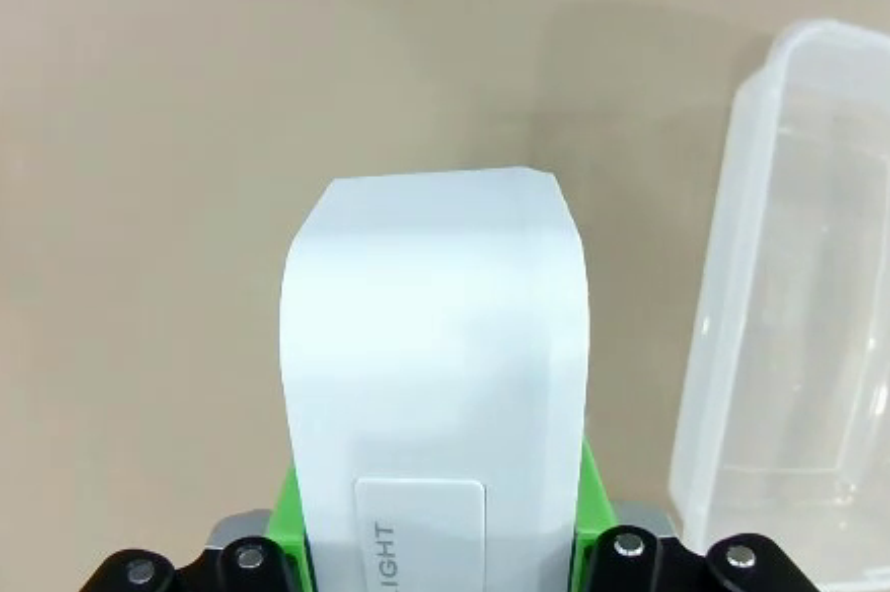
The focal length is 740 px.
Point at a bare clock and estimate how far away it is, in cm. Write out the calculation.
Location: (434, 426)
Edge pixels: (290, 436), (582, 436)
Size in pixels = 582 - 290 = 292 px
Real size ~ 4.3 cm
Distance = focal length * real size / size in pixels = 740 * 4.3 / 292 = 10.9 cm
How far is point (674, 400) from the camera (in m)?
0.468
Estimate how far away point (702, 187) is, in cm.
46.3
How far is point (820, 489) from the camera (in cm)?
47.3
